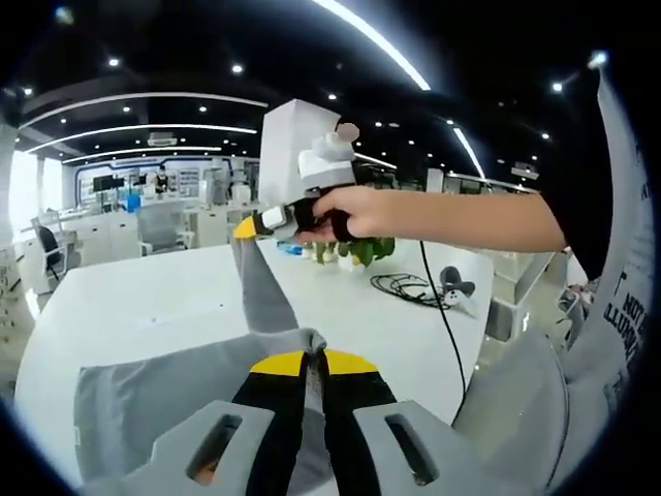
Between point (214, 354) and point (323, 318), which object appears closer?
point (214, 354)

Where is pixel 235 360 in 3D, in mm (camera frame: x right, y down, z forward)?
(-166, 206, 361)

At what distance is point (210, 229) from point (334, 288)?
2360mm

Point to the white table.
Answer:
[134,300]

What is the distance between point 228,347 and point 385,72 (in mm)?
3565

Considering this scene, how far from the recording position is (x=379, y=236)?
246 millimetres

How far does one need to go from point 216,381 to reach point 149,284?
1.669ft

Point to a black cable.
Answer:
(412,288)

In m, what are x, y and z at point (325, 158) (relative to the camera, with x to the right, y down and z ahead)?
(0.004, -0.114, 0.252)

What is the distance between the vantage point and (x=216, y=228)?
258.8cm

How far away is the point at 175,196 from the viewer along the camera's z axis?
8.513 feet

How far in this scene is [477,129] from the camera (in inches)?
122.92

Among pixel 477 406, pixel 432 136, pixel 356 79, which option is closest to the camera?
pixel 477 406

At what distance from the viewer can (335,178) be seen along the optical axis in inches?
9.96

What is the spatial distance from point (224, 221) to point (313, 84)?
259.2 centimetres

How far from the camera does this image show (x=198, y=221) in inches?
94.71

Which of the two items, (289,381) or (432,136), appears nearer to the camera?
(289,381)

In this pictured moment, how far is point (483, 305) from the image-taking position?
64.5 cm

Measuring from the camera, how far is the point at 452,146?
4168mm

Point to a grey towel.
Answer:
(156, 398)
